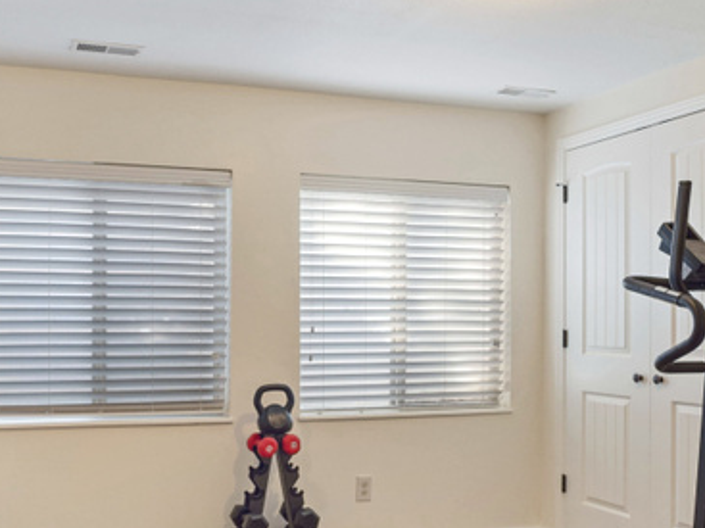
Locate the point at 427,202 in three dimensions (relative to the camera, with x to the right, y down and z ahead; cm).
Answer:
(40, -33, 492)

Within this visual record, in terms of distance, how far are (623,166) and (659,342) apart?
92 centimetres

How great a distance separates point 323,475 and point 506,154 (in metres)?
2.06

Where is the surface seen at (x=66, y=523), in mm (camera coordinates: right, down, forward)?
(-1348, 1222, 3987)

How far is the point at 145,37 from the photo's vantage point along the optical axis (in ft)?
12.2

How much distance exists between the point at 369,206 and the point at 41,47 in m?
1.84

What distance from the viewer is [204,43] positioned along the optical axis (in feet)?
12.5

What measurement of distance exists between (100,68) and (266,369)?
5.45 ft

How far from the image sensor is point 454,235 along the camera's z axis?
195 inches

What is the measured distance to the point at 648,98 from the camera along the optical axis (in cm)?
436

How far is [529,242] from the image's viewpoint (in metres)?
5.05

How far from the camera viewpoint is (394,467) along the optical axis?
183 inches

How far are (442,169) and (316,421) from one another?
1548 millimetres

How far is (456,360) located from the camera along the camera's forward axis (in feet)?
16.2

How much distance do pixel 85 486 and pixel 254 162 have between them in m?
1.80

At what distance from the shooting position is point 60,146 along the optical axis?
4.14m

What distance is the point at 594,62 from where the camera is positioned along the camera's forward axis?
4169 mm

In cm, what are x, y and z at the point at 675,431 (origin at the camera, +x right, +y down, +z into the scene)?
(147, 78, 408)
